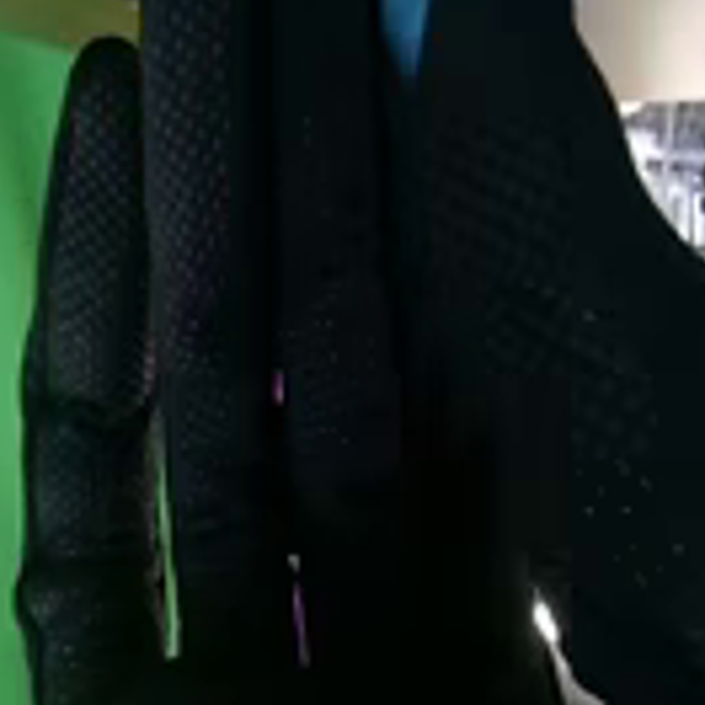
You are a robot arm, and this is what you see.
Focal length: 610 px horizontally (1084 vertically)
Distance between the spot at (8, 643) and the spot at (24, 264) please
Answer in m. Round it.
approx. 0.44 m
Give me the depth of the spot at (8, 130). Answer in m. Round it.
approx. 1.10 m
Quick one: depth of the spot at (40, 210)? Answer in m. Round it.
approx. 1.15 m
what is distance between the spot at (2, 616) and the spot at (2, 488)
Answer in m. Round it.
approx. 0.15 m
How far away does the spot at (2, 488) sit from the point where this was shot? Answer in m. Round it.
approx. 1.16 m
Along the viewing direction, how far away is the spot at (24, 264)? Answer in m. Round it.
approx. 1.14 m
